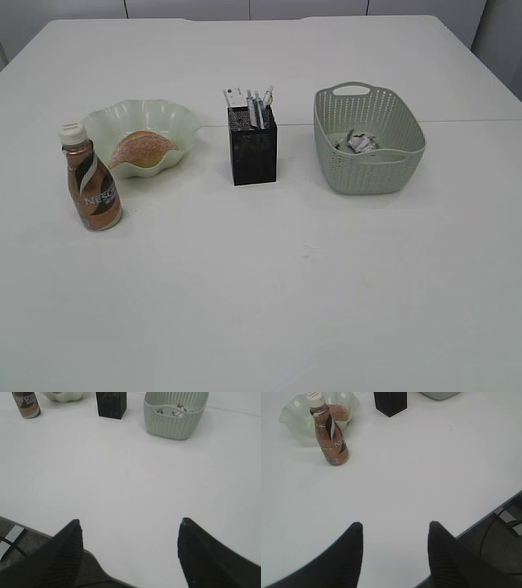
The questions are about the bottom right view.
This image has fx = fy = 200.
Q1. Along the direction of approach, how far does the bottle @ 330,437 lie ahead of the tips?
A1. 330 millimeters in the pointing direction.

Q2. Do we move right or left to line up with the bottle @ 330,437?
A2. Looks like left.

